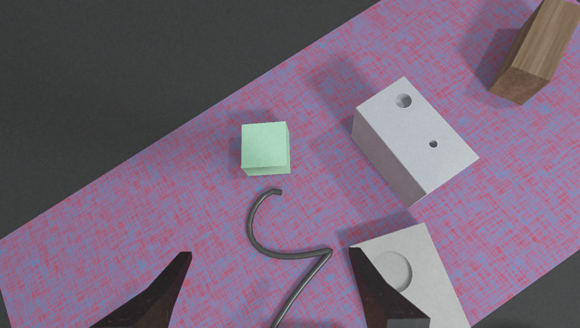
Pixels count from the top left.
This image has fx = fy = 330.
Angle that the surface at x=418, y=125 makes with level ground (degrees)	0
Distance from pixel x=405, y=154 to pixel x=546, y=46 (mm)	148
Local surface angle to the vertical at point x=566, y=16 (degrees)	90
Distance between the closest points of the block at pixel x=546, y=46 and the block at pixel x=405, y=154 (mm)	78
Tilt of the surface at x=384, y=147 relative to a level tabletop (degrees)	89
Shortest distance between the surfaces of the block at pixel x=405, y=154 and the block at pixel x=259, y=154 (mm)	55
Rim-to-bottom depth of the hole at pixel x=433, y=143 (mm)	5
